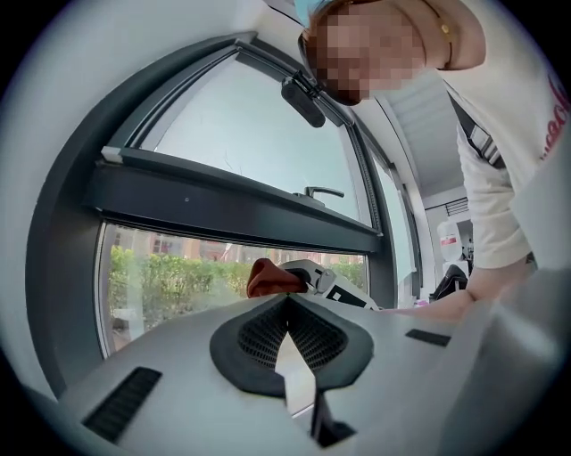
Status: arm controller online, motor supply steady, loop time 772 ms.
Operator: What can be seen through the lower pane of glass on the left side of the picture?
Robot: It is a row of green bushes.
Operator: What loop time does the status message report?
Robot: The reported loop time is 772 ms.
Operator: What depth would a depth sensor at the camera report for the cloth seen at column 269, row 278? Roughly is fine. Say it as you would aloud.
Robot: twenty-two centimetres
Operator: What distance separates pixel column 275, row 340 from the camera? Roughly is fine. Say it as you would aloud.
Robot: nine centimetres
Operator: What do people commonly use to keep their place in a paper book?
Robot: A bookmark.
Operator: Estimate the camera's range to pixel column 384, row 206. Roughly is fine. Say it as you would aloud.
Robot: fifty-eight centimetres
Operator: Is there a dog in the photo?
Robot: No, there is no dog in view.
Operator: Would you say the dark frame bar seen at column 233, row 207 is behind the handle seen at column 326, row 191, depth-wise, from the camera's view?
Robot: no
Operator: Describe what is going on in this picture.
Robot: A wide, fisheye view shows a gripper with dark ribbed fingers in front of a large dark-framed window. A person in a white short-sleeved top leans in on the right, and a reddish-brown item sits just beyond the gripper. Green bushes can be seen outside through the lower pane.
